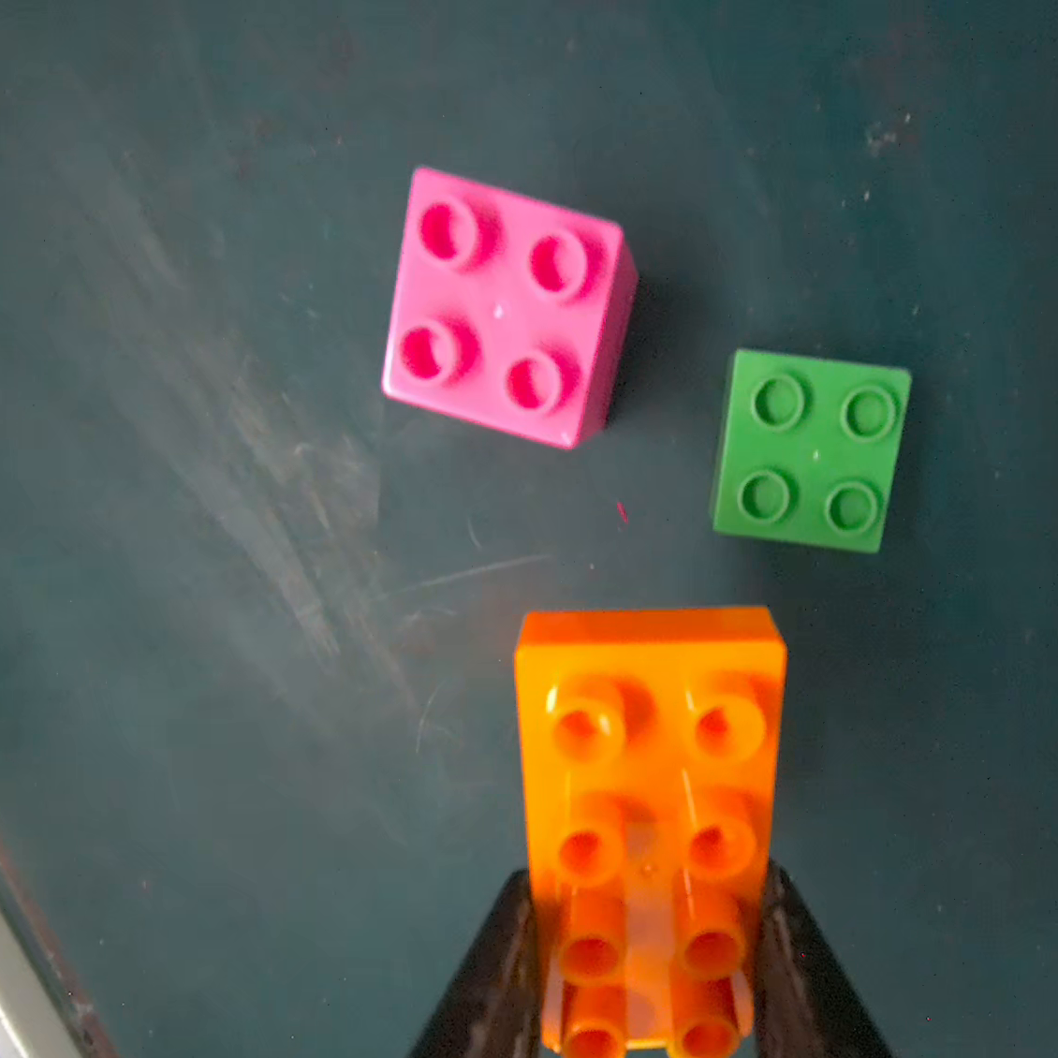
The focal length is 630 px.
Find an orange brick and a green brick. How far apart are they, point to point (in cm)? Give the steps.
Orange brick: pixel (651, 696), depth ≈ 7.7 cm
Green brick: pixel (814, 423), depth ≈ 11.7 cm
Offset across the image ≈ 5.0 cm
Depth offset = 11.7 − 7.7 = 4.0 cm
Distance = √(offset across the image² + depth offset²) = √(5.0² + 4.0²) = 6.4 cm
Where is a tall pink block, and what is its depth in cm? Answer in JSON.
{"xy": [514, 294], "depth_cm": 9.6}
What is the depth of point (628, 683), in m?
0.077
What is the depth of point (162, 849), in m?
0.168
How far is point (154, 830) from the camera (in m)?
0.167
